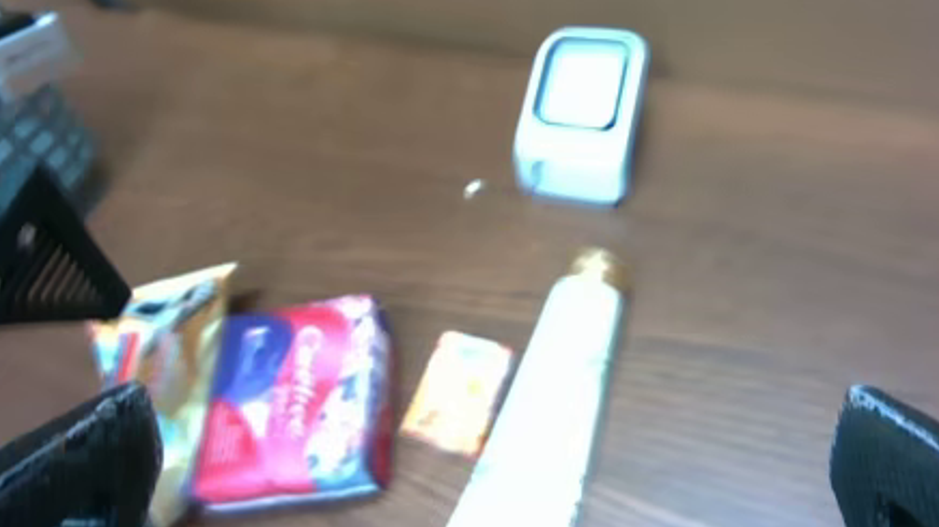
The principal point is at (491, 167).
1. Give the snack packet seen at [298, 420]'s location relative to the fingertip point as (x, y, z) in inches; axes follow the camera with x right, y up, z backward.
(-4.9, -5.1, -13.9)
